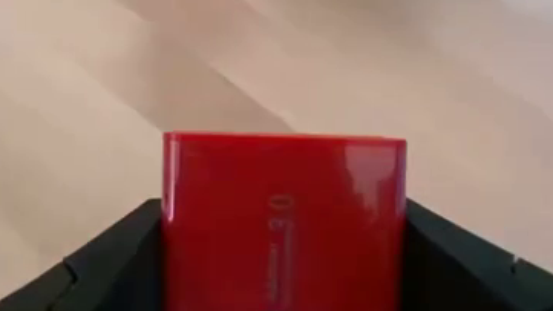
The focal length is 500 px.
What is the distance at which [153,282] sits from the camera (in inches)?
3.43

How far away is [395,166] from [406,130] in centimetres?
19.8

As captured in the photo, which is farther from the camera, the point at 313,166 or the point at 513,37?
the point at 513,37

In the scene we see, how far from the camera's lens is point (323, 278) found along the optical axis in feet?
0.295

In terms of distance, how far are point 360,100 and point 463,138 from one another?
5.9 centimetres

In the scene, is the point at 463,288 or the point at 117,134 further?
the point at 117,134

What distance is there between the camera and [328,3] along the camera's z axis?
0.305 metres

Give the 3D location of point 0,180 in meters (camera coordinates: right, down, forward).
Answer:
(-0.158, 0.014, 0.272)

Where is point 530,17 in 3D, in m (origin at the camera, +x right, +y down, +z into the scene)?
(0.149, -0.082, 0.303)

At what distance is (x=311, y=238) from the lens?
9.0cm

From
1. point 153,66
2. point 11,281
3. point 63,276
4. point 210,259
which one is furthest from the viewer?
point 153,66

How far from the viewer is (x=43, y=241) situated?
0.262m

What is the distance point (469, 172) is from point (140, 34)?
20.6cm

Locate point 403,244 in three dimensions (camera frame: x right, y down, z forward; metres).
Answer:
(0.023, 0.016, 0.093)

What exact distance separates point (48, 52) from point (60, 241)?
0.117 metres

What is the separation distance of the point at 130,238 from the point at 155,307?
0.048 feet

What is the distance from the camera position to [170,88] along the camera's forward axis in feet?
0.948

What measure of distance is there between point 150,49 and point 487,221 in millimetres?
211

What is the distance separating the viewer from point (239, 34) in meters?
0.299

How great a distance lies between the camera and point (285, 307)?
89 mm

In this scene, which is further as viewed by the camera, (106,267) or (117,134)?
(117,134)

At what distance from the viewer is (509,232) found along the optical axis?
0.875 ft

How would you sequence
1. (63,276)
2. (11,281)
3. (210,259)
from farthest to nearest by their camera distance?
1. (11,281)
2. (210,259)
3. (63,276)
